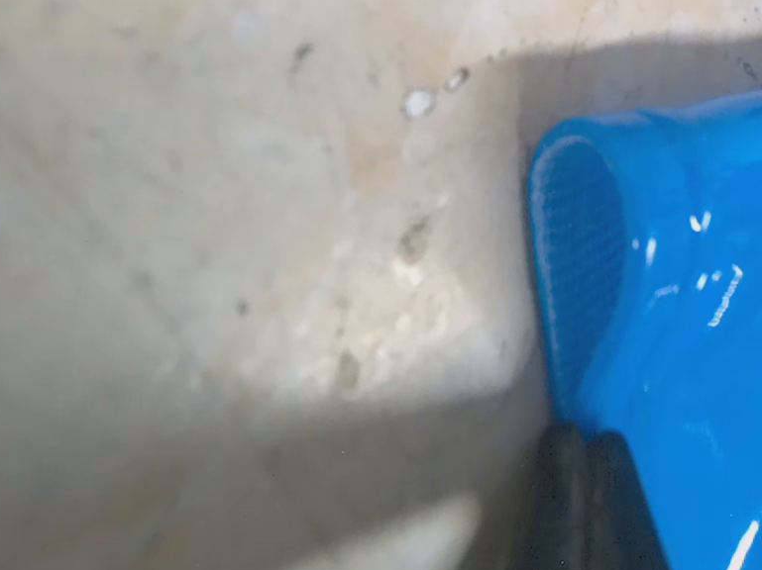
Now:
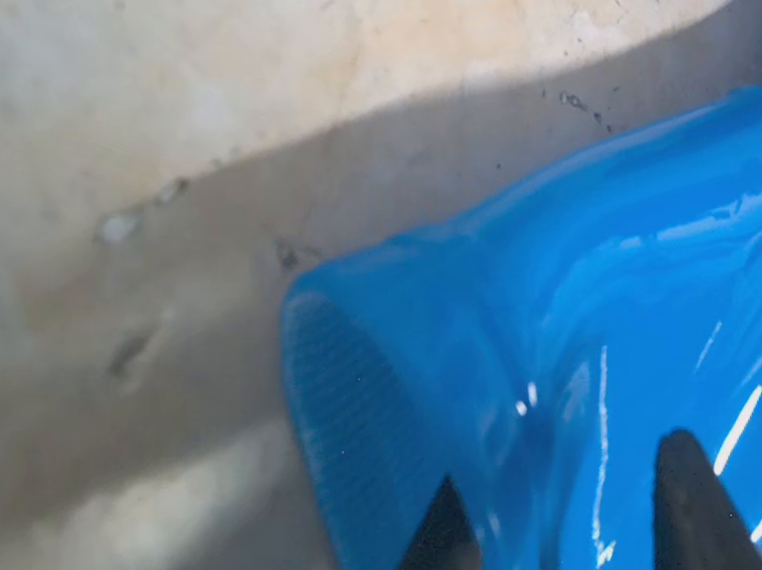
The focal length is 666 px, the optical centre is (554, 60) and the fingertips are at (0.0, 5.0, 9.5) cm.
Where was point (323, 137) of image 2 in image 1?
[566, 56]
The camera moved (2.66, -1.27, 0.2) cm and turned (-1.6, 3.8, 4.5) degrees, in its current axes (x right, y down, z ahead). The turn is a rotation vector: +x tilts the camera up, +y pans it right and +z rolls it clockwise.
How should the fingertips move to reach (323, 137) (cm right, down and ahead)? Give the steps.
Match in image 1: (566, 56)
Lens distortion: small
With the camera's turn undone = (566, 56) rotated by (1.6, -3.8, -4.5) degrees = (521, 38)
Disparity in x = 521 - 323 = 198 px
Pixels from centre = 521 - 554 = -33 px
Depth = (focal length * move right - pixels from centre * move ahead) / disparity = (666 * 2.66 - (-33) * 0.2) / 198 = (1771.56 - (-6.6)) / 198 = 1778.16 / 198 = 9.0 cm
Right of the camera = (x - centre x) * depth / focal length = (323 - 554) * 9.0 / 666 = -3.1 cm
Down from the camera = (y - centre y) * depth / focal length = (137 - 60) * 9.0 / 666 = 1.0 cm
Offset = (right, down, depth) - fingertips = (-3.1, 1.0, 9.0) - (0.0, 5.0, 9.5) = (-3.1, -4.0, -0.5) cm
Between the fingers? no
